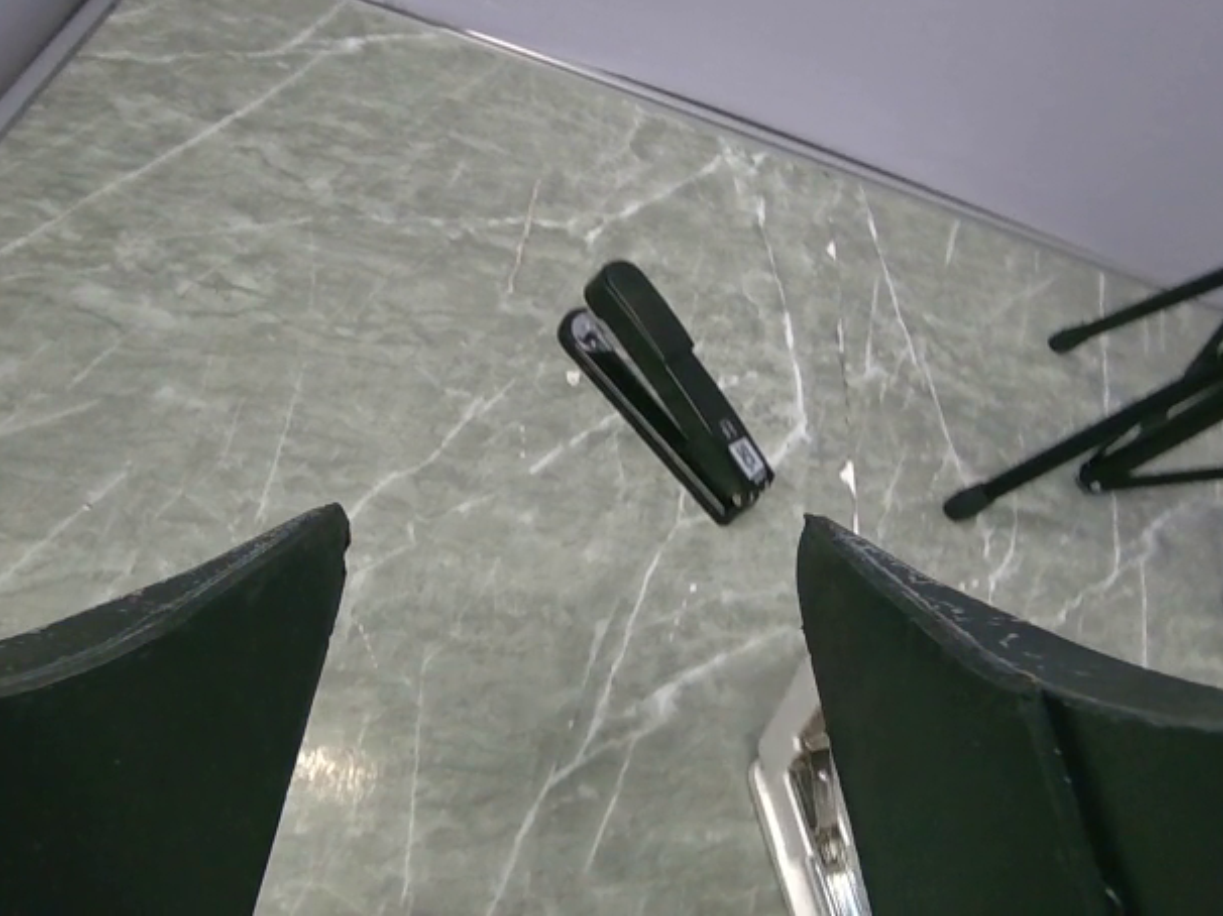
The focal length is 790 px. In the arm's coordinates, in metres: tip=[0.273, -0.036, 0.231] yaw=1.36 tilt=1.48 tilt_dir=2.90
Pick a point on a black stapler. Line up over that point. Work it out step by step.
Black stapler: at (673, 402)
Spot straight below the gripper: (413, 762)
Gap right in the image ≈ 0.106 m
Gap up in the image ≈ 0.181 m
Image right, in the arm's axes = (cos(yaw), sin(yaw)) = (cos(1.36), sin(1.36)) = (0.209, 0.978)
Image up, in the arm's axes = (-sin(yaw), cos(yaw)) = (-0.978, 0.209)
Move = gap right × image right + gap up × image up = 0.106 × (0.209, 0.978) + 0.181 × (-0.978, 0.209) = (-0.155, 0.141) m
Target = tip + move = (0.273, -0.036) + (-0.155, 0.141) = (0.118, 0.105) m
Distance to move = √((-0.155)² + 0.141²) = 0.210 m
Lined up before the move (within 0.02 m)? 0.210 ≥ 0.02, so no
